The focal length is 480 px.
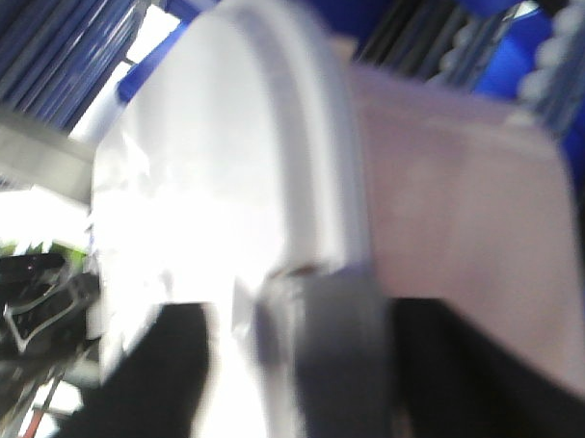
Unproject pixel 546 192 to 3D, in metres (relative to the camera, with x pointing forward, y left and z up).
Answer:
(0.164, -0.086, 0.009)

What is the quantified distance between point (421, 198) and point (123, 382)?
9.0 centimetres

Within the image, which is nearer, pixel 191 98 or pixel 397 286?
pixel 397 286

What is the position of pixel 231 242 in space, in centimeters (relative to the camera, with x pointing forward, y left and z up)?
(13.4, 1.7, -0.6)

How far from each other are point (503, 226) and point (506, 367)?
0.08m

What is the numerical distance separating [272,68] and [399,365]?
0.08 m

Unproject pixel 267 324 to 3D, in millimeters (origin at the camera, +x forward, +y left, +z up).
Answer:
(113, 6, -25)

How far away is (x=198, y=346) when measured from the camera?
0.314 ft

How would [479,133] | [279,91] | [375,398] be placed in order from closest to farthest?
[375,398]
[279,91]
[479,133]

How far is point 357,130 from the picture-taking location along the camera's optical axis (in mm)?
115

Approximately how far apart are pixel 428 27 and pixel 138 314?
565 millimetres

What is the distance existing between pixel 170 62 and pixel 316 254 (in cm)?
10.4

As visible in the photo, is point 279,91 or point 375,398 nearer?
point 375,398

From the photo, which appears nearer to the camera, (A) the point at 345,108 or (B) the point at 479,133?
(A) the point at 345,108

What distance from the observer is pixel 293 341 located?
0.305 feet

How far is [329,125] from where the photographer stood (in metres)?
0.11

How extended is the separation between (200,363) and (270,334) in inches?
0.81

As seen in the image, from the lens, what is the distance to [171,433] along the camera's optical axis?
73 mm

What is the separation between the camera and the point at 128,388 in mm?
81

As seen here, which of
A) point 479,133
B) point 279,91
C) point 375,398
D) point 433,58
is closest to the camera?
point 375,398

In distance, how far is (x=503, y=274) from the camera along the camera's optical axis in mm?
152

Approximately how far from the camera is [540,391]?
0.253 ft

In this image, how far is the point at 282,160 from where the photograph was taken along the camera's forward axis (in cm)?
11.6
